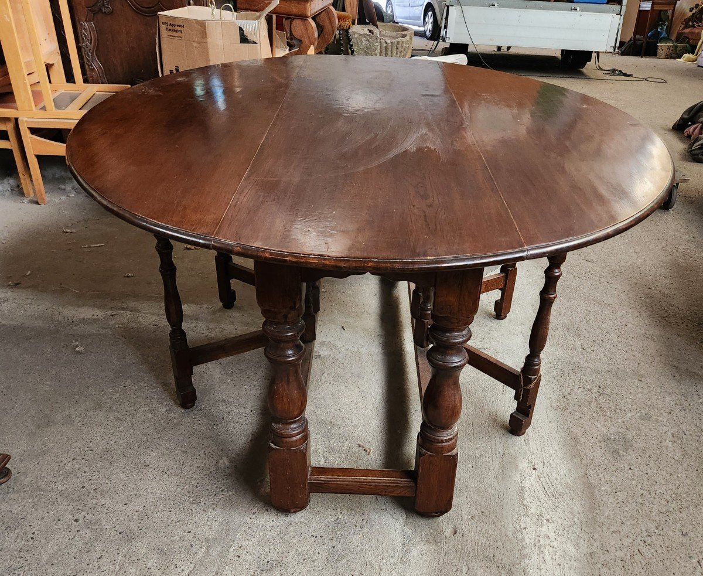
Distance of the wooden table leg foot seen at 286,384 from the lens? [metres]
Looks like 2.183 metres.

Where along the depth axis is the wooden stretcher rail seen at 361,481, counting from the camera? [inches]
91.1 inches or so.

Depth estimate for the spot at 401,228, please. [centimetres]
Around 177.4 centimetres.

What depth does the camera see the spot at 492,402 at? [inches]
It's roughly 112.5 inches from the lens.

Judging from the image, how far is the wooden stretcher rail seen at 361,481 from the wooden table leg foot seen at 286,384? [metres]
My estimate is 0.363 metres.

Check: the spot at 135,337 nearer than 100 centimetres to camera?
no

